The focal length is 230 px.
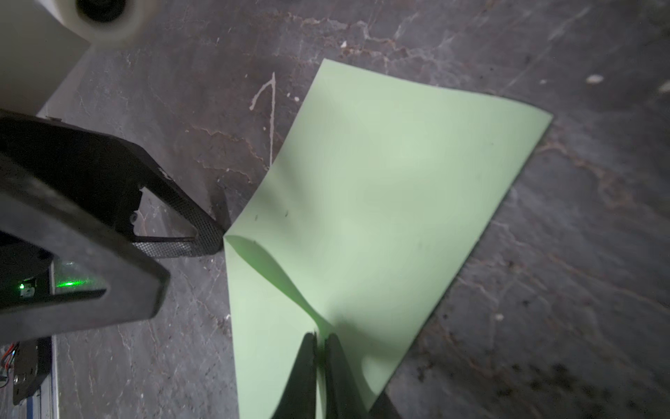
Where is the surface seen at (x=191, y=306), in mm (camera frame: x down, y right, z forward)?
(56, -81, 146)

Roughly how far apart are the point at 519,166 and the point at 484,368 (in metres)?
0.061

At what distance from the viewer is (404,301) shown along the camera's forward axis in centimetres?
8.6

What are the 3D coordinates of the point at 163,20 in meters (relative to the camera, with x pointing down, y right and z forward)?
(-0.178, -0.157, 0.234)

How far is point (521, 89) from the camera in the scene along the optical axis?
7.9 cm

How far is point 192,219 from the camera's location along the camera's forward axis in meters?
0.132

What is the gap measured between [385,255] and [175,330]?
0.143 meters

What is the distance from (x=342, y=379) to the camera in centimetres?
6.7

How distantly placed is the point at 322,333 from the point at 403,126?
8.8cm

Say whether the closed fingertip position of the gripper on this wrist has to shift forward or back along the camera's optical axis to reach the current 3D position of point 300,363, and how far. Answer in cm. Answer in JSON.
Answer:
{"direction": "back", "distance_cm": 2.0}

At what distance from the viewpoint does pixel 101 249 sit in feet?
0.235

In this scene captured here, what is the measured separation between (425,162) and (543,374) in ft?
0.227

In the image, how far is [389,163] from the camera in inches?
3.81

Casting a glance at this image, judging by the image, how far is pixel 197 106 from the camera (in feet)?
0.584

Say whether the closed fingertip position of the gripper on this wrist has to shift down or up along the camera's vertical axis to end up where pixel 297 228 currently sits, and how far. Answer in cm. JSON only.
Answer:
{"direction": "up", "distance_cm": 4.2}

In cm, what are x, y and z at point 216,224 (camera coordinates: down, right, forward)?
(0.8, -6.2, 13.8)

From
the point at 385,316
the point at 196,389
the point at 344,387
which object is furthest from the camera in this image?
the point at 196,389

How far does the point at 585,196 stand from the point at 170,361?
0.211 meters

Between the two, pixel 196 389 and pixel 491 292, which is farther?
pixel 196 389

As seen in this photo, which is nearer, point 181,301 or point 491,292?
point 491,292

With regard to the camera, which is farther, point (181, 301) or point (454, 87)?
point (181, 301)

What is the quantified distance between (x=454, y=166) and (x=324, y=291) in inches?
2.73

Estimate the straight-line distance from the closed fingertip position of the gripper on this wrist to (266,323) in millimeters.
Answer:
33

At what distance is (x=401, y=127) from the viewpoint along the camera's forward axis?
97mm

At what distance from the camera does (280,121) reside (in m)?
0.133

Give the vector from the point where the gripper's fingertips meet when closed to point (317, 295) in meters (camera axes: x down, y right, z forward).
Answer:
(-0.015, -0.001, 0.010)

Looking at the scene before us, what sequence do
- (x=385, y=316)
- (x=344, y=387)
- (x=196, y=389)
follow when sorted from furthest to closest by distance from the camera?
1. (x=196, y=389)
2. (x=385, y=316)
3. (x=344, y=387)
